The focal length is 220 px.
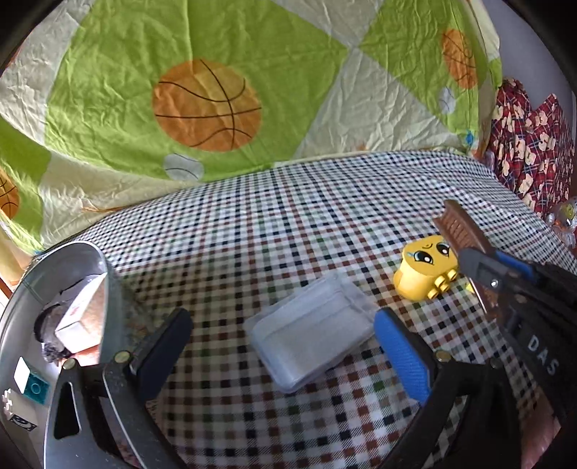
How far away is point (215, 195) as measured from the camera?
311 mm

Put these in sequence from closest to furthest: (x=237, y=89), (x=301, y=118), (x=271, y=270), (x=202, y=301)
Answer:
(x=202, y=301)
(x=271, y=270)
(x=237, y=89)
(x=301, y=118)

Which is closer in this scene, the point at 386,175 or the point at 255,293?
the point at 255,293

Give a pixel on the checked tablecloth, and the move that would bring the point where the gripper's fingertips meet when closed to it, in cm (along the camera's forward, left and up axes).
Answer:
(253, 224), offset (12.2, 3.3, 6.1)

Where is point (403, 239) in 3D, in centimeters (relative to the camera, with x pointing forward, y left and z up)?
(20.5, -12.6, 0.8)

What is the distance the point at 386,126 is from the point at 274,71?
23.1 centimetres

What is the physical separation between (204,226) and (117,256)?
0.135 meters

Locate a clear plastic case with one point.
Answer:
(311, 337)

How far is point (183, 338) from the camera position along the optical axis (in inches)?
3.55

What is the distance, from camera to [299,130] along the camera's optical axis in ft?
1.062

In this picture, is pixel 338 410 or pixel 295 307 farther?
pixel 295 307

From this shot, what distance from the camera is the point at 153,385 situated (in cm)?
6.0

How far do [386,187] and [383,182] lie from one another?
1.7 centimetres

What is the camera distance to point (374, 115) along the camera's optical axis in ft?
1.059

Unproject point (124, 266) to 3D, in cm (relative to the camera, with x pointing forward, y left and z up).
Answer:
(22.1, 19.3, -2.4)

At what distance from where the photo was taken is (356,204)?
10.31 inches

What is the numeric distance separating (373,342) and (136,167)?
396 millimetres

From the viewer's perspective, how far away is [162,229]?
10.59 inches

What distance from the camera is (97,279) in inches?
6.08
